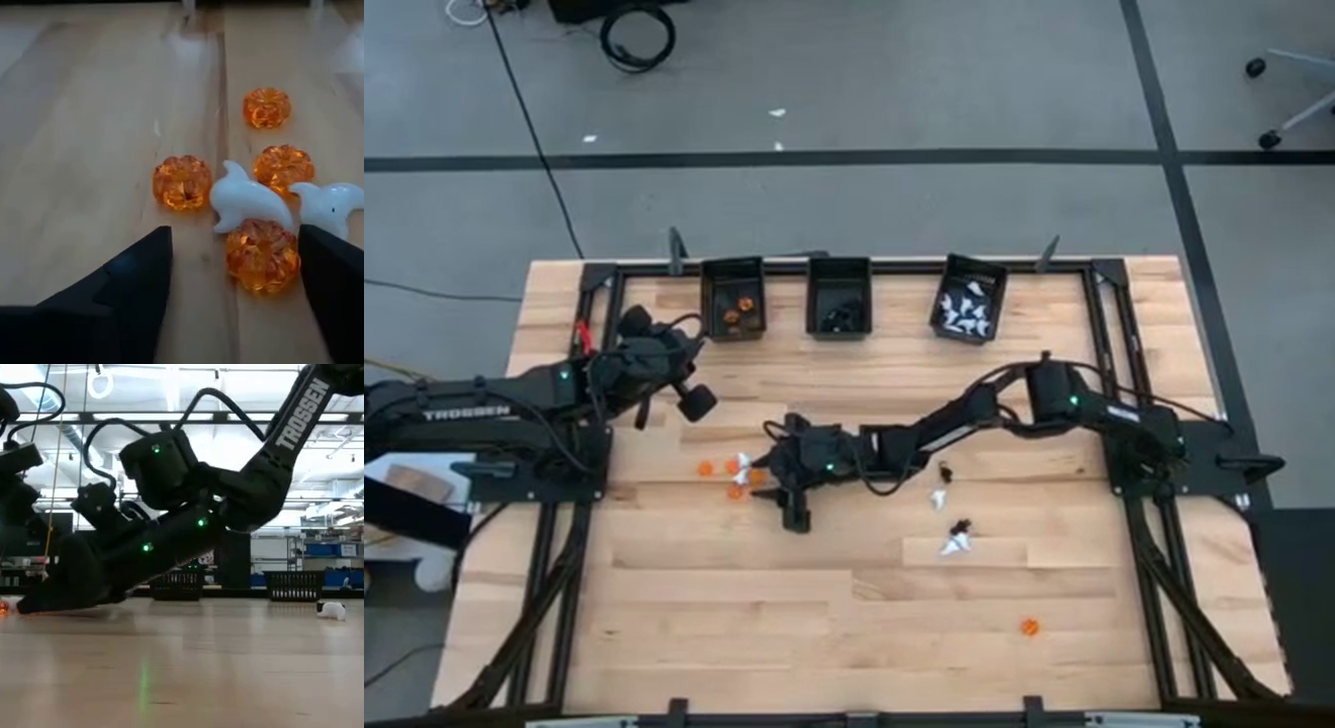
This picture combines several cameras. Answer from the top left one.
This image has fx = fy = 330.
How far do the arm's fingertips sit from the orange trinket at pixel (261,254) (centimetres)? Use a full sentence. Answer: The orange trinket at pixel (261,254) lies roughly 1.2 centimetres from the fingertips.
